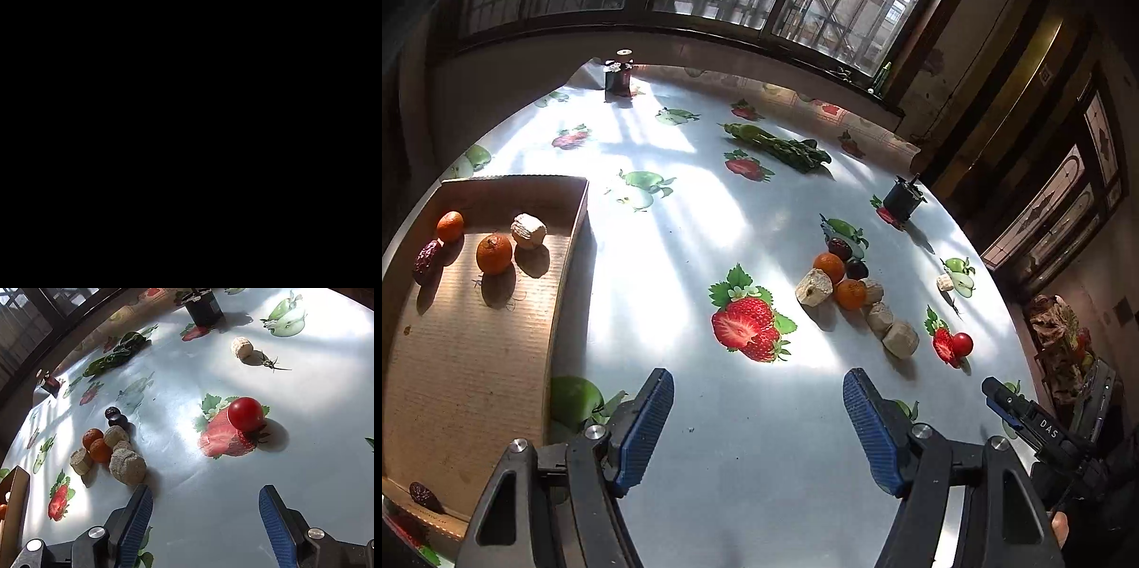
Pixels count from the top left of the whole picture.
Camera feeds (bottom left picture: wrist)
Q: Quick check: width of the cherry tomato at 246,414?
[1] 17 mm
[2] 33 mm
[3] 62 mm
A: 2
Q: From this vantage point, how far off is the lone beige chunk at 242,348?
[1] 250 mm
[2] 528 mm
A: 1
Q: Of the two, the cherry tomato at 246,414 and the insect at 269,363, which is closest to the camera?
[1] the cherry tomato
[2] the insect
A: 1
